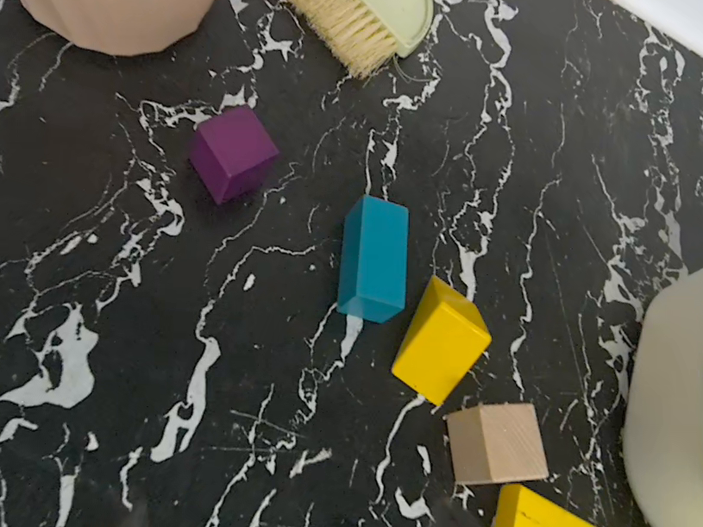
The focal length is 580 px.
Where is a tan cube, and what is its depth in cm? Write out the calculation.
Location: (498, 453)
Endpoints: (451, 449), (540, 439)
Apparent span = √((540 - 451)² + (449 - 439)²) = 90 px
Actual span ≈ 3.8 cm
Distance = focal length × actual span / apparent span = 580 × 3.8 / 90 = 24.5 cm
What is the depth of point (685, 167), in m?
0.403
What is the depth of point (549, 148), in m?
0.371
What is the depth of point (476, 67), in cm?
38.2
